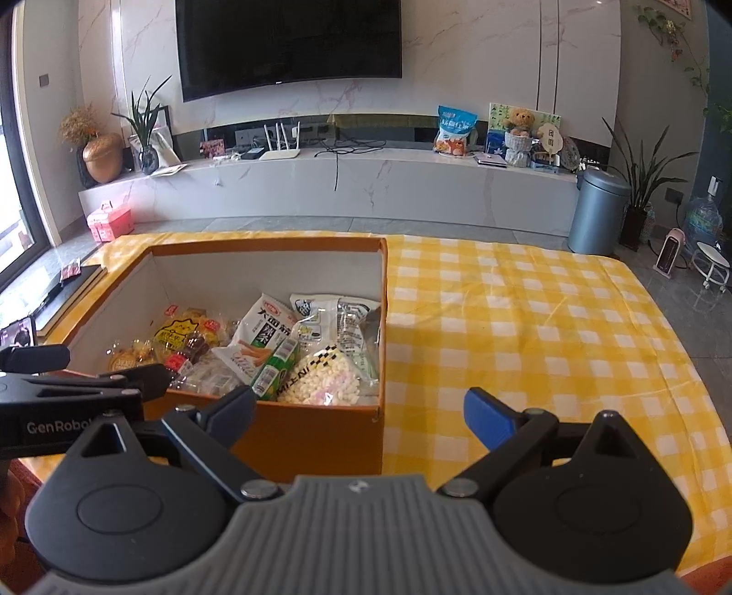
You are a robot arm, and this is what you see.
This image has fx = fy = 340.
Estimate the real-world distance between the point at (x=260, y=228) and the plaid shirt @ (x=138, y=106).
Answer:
This photo doesn't show any plaid shirt.
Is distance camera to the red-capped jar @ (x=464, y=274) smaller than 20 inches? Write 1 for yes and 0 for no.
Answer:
I'd need a view that shows the red-capped jar, and this one doesn't.
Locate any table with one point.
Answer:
(x=526, y=330)
